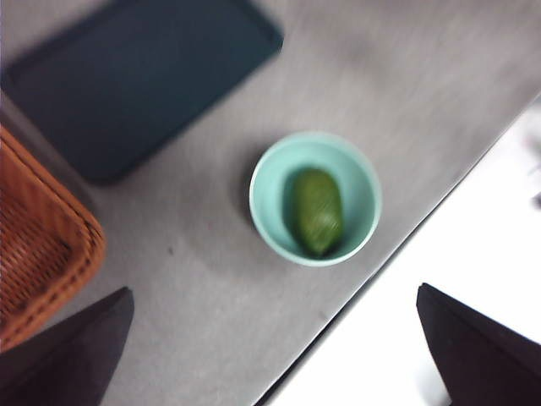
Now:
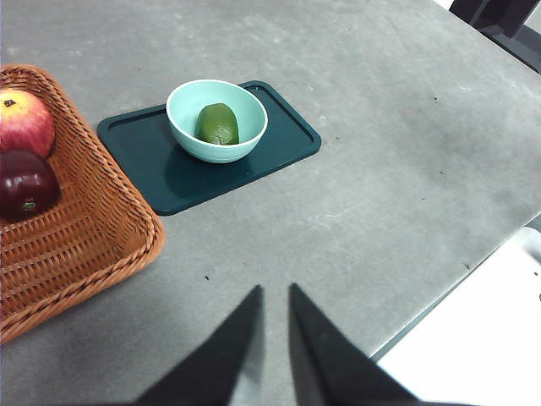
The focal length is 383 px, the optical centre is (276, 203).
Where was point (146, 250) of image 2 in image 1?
[88, 261]
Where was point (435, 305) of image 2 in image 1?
[419, 230]
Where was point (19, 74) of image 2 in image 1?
out of view
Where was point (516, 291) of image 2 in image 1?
[508, 196]
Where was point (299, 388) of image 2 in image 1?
on the gripper
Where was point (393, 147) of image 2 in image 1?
[374, 28]
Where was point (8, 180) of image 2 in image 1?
out of view
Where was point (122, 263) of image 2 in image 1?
[65, 281]
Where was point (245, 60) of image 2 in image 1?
out of view
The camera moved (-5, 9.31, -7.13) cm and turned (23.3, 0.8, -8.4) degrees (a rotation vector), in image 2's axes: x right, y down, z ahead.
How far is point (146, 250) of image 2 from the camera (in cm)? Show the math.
Match in image 1: (88, 261)
Lens distortion: small
Without the rotation = (88, 261) rotated by (-23.3, -0.8, 8.4) degrees = (33, 406)
Parallax in y = 406 - 250 = 156 px
Pixels from centre = 406 - 203 = 203 px
Depth = (focal length · move down - pixels from centre · move ahead) / parallax = (383 · 9.31 - 203 · (-7.13)) / 156 = (3565.73 - (-1447.39)) / 156 = 5013.12 / 156 = 32.1 cm
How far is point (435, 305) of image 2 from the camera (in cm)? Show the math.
Match in image 1: (419, 230)
Lens distortion: small
Without the rotation = (419, 230) rotated by (-23.3, -0.8, 8.4) degrees = (413, 424)
Parallax in y = 424 - 305 = 119 px
Pixels from centre = 424 - 203 = 221 px
Depth = (focal length · move down - pixels from centre · move ahead) / parallax = (383 · 9.31 - 221 · (-7.13)) / 119 = (3565.73 - (-1575.73)) / 119 = 5141.46 / 119 = 43.2 cm
